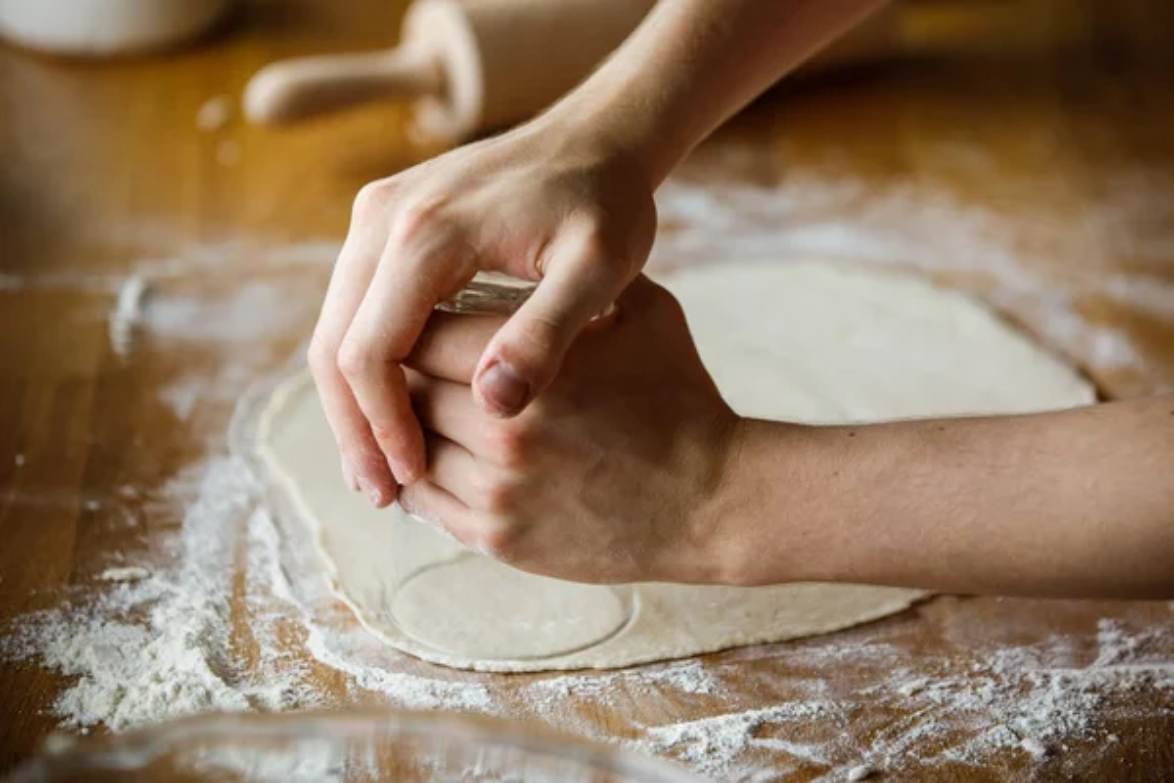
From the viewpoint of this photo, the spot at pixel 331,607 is seventy-nine centimetres away.
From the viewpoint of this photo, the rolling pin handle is one hundred two centimetres away.
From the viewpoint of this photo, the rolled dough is ninety-one centimetres away.
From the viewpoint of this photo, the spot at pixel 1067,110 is one hundred thirteen centimetres away.
